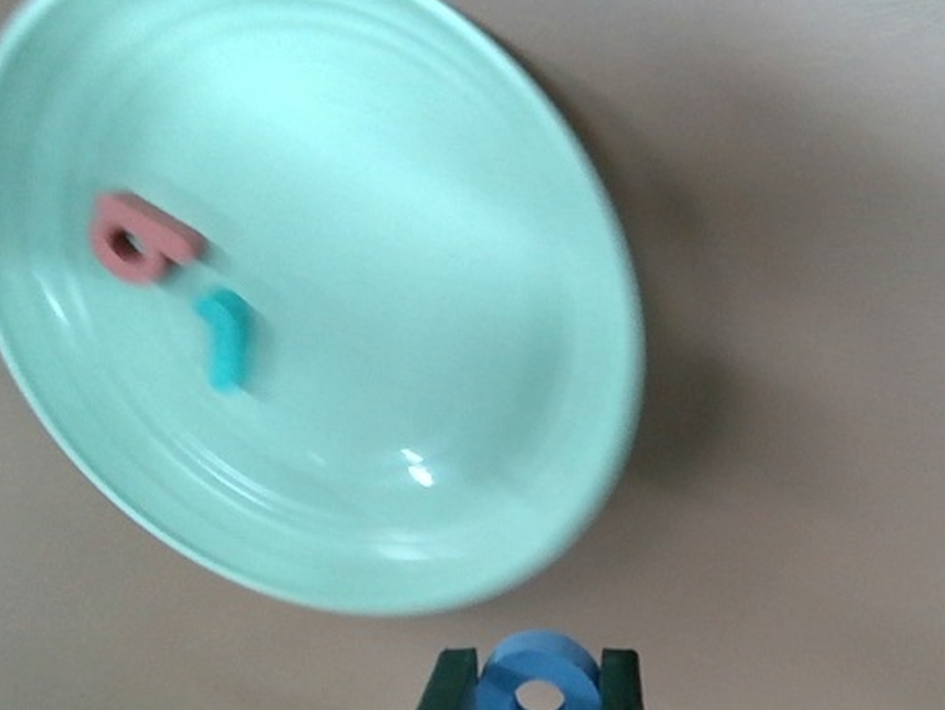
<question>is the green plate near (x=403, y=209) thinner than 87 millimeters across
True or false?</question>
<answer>false</answer>
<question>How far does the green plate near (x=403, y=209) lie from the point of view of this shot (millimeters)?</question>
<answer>226</answer>
